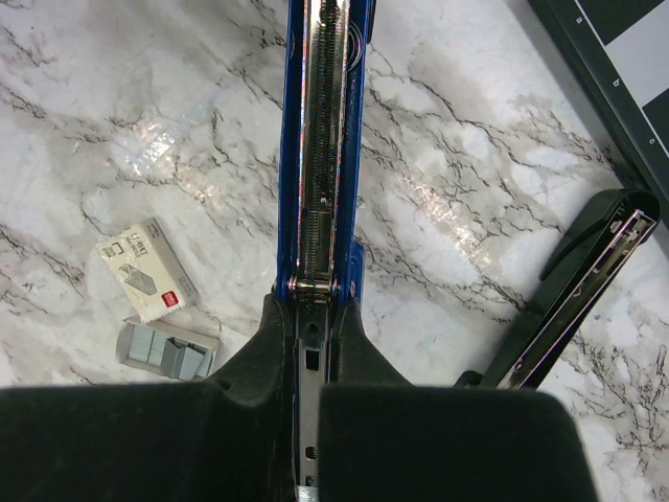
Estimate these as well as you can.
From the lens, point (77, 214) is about 240 mm away.
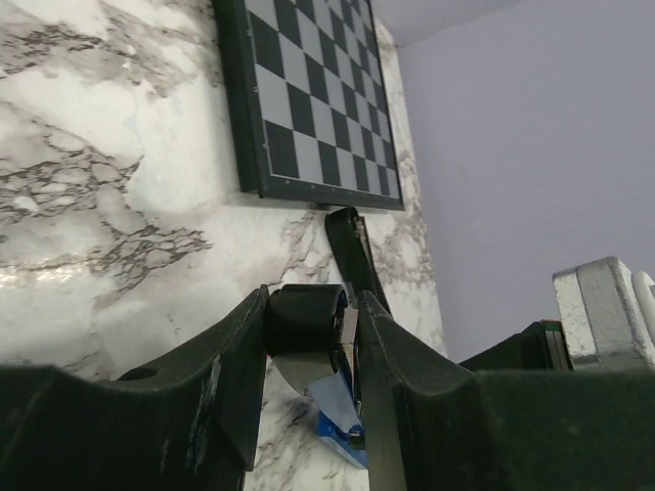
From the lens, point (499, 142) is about 696 mm away.
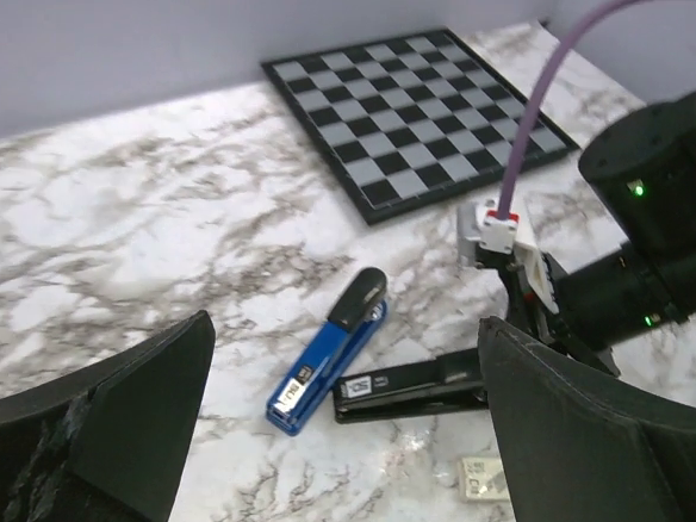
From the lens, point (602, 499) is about 71 mm away.
